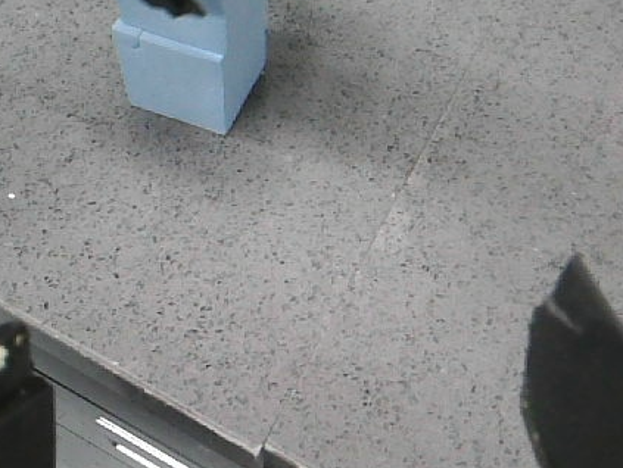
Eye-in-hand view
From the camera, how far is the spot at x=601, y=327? Approx. 109 mm.
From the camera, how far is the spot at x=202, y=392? Approx. 326 mm.
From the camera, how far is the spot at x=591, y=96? Approx. 426 mm.
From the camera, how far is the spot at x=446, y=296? Approx. 357 mm.
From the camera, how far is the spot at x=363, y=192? Approx. 384 mm.
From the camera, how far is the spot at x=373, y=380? Approx. 334 mm.
